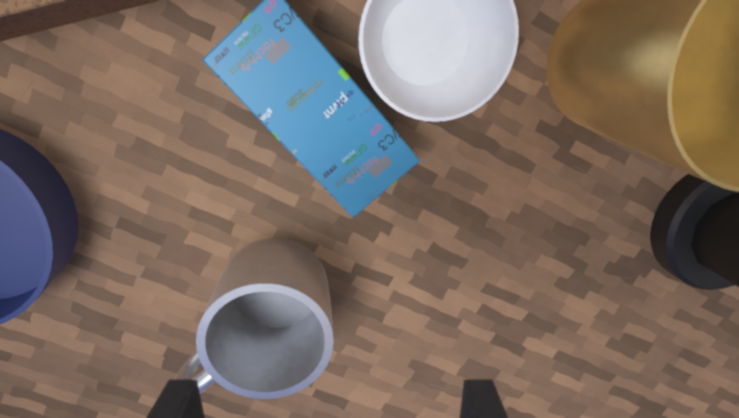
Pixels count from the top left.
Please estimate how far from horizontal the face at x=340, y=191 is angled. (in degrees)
About 0 deg
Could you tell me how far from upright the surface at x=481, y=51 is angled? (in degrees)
About 37 deg
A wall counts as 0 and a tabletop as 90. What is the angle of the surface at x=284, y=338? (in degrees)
About 3 deg
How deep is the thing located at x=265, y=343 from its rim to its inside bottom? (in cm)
About 6 cm
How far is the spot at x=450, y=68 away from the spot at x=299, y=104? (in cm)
About 10 cm
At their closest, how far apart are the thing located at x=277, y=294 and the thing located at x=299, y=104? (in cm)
About 4 cm
